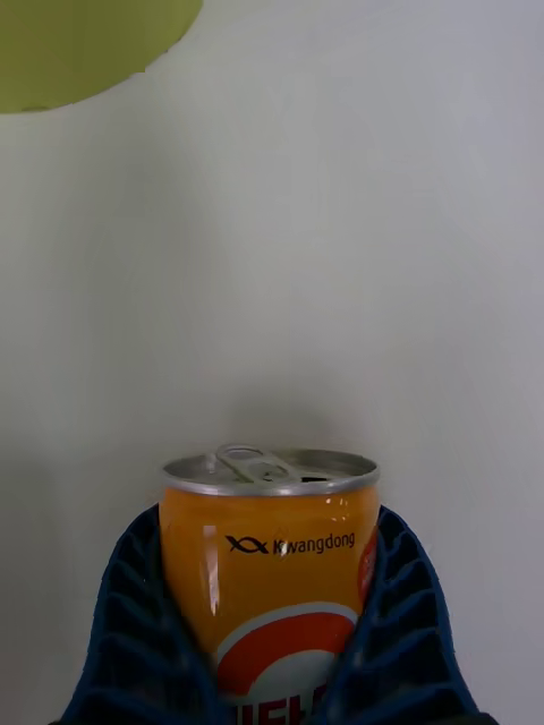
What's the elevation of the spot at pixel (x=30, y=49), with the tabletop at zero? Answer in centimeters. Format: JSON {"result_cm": 2.3}
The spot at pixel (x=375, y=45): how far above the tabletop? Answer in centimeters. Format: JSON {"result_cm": 0.0}
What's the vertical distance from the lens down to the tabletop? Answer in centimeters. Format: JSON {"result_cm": 14.1}
